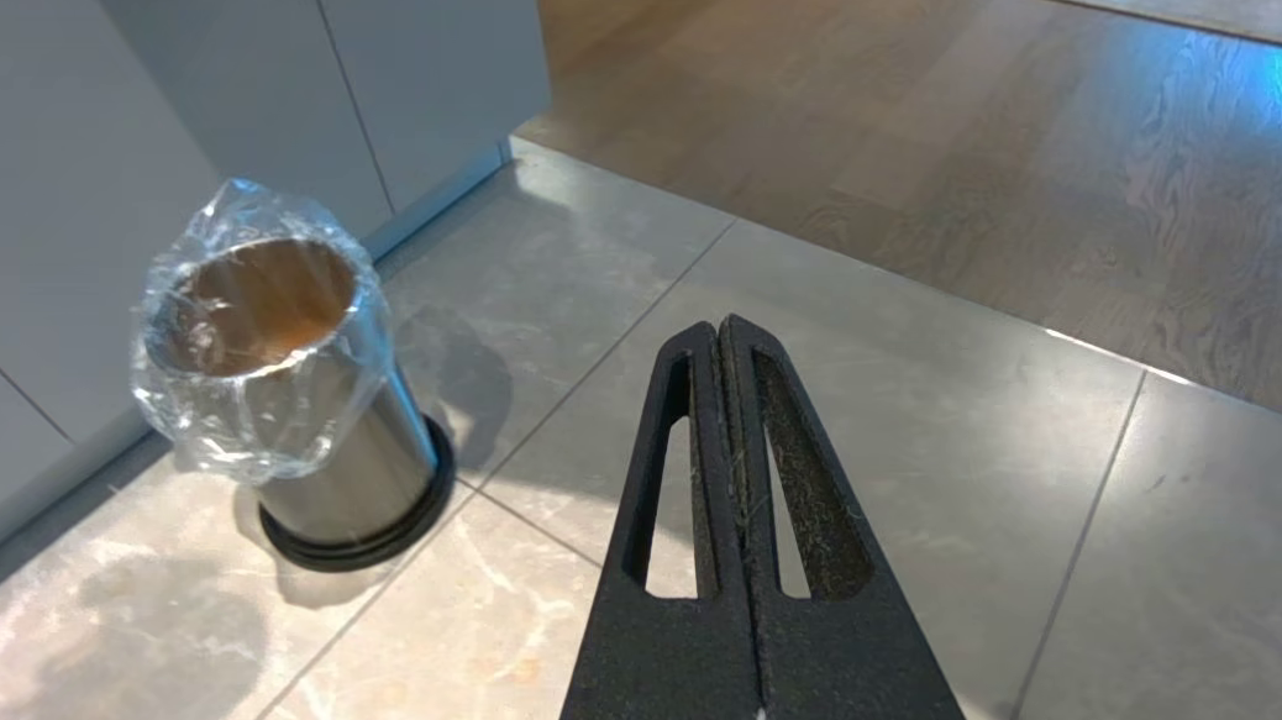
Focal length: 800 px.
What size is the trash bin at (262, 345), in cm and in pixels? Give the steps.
True size ≈ 37.7 cm
Edges: (169, 252), (435, 518)
Apparent size = √((435 − 169)² + (518 − 252)²) = 376 px
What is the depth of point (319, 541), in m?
0.848
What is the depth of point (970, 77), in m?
1.446
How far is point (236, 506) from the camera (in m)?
0.920
